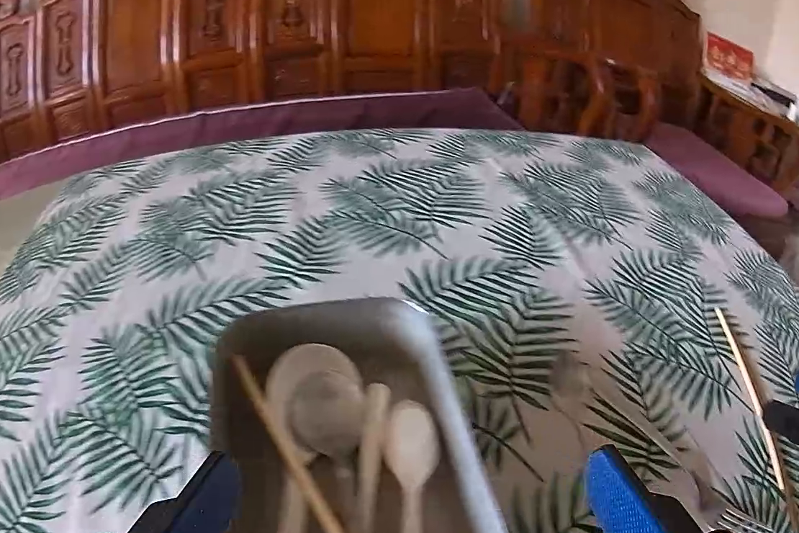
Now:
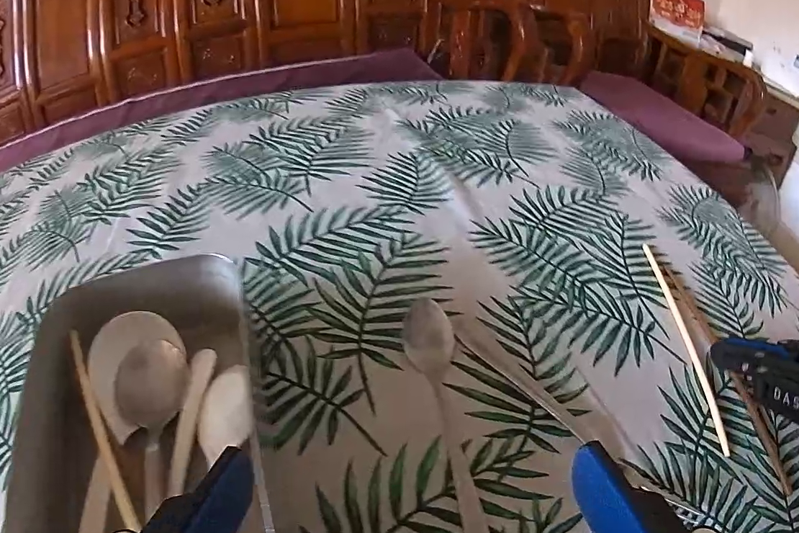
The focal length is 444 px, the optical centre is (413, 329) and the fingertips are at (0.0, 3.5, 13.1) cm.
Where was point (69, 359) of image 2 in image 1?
[235, 381]
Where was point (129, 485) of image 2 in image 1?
[332, 508]
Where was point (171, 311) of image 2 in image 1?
[345, 345]
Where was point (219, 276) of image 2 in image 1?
[400, 319]
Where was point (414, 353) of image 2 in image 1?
[559, 398]
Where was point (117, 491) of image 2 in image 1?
[322, 513]
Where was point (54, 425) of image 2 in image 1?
[233, 448]
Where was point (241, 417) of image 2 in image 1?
[432, 447]
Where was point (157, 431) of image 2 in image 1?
[342, 458]
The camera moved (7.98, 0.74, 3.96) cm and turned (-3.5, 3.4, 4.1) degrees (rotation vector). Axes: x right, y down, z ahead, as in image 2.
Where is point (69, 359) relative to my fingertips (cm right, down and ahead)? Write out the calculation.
Same point in image 1: (235, 381)
Lens distortion: too large to triangulate
Depth by eye ≈ 18.9 cm
Right of the camera ≈ -18.9 cm
Down from the camera ≈ 1.6 cm
From the fingertips = (right, down, depth) - fingertips = (-18.9, 1.6, 18.9) - (0.0, 3.5, 13.1) = (-18.9, -1.9, 5.8) cm
Between the fingers? no
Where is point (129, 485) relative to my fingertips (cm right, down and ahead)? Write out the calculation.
Same point in image 1: (332, 508)
Lens distortion: too large to triangulate
Depth by eye ≈ 16.2 cm
Right of the camera ≈ -12.9 cm
Down from the camera ≈ 7.1 cm
From the fingertips = (right, down, depth) - fingertips = (-12.9, 7.1, 16.2) - (0.0, 3.5, 13.1) = (-12.9, 3.6, 3.1) cm
Between the fingers? no
